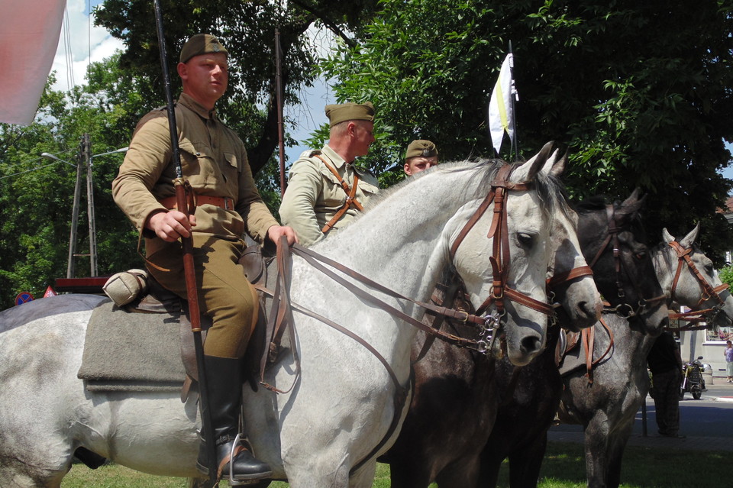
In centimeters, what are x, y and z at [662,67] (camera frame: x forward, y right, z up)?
(821, 352, 210)

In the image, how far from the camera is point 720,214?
1131 centimetres

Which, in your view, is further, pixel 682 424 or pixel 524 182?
pixel 682 424

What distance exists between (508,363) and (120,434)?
2654 mm

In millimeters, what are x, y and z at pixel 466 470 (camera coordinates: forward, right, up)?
(4492, 648, -1469)

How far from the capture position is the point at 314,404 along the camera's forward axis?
325cm

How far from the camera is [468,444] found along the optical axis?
14.4 feet

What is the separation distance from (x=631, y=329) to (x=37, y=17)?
17.7 ft

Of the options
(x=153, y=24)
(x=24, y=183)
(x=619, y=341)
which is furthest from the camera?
(x=24, y=183)

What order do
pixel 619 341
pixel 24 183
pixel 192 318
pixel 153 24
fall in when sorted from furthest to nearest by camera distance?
pixel 24 183 → pixel 153 24 → pixel 619 341 → pixel 192 318

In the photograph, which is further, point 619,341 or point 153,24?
point 153,24

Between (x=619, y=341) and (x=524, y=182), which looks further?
(x=619, y=341)

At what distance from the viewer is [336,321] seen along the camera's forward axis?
3.43m

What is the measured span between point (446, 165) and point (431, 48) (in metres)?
6.29

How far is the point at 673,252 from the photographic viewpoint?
760 centimetres

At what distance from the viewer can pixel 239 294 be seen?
3.42 metres

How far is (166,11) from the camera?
14.7 metres

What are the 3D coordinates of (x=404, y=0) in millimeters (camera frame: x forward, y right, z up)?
(10273, 562, 3621)

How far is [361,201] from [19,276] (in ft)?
106

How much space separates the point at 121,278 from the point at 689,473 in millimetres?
8959

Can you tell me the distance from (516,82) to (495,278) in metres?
6.87

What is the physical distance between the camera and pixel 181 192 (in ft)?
11.1

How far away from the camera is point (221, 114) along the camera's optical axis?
16.8 meters
